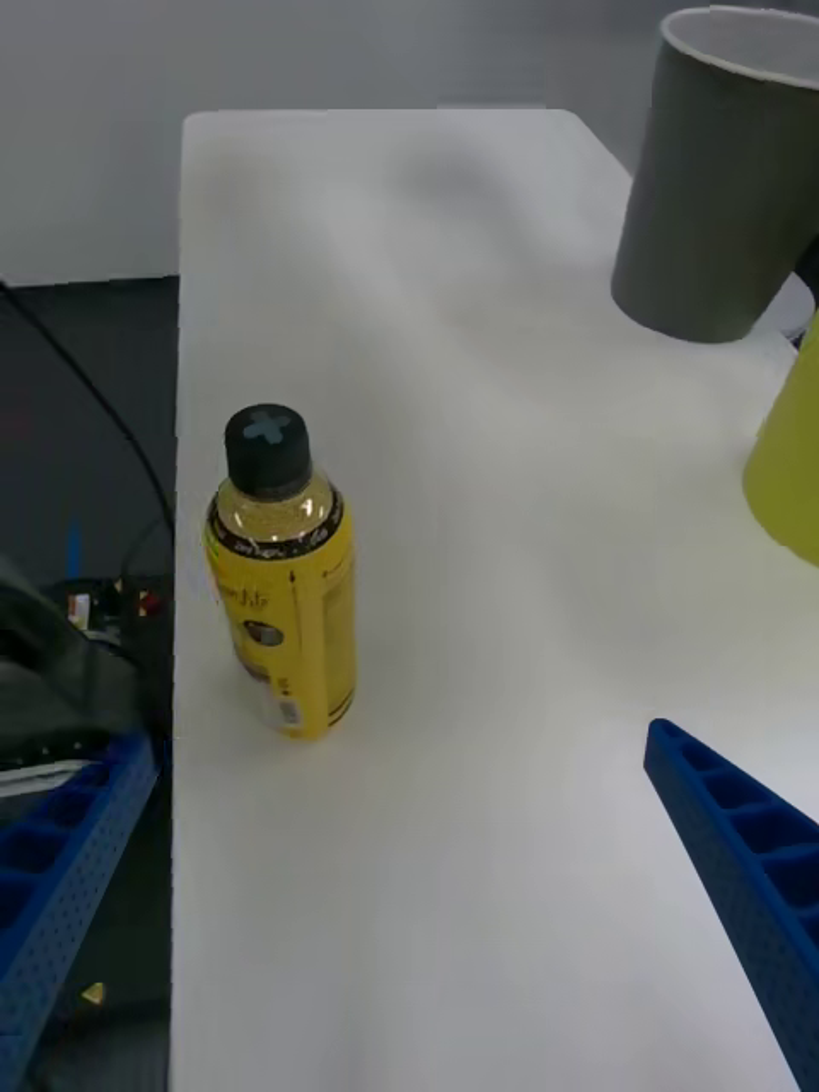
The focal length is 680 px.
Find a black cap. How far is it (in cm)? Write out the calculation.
Position in the image: (265, 453)
Edge pixels: (262, 404), (274, 499)
Size in pixels = √((274 − 262)² + (499 − 404)²) = 96 px
True size ≈ 3.6 cm
Distance = focal length × true size ÷ size in pixels = 680 × 3.6 ÷ 96 = 25.5 cm
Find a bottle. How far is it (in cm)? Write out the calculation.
Position in the image: (280, 551)
Edge pixels: (214, 573), (352, 569)
Size in pixels = √((352 − 214)² + (573 − 569)²) = 138 px
True size ≈ 5.7 cm
Distance = focal length × true size ÷ size in pixels = 680 × 5.7 ÷ 138 = 28.1 cm
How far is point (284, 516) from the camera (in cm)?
25.9
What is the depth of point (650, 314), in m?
0.67
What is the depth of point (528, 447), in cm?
55.4
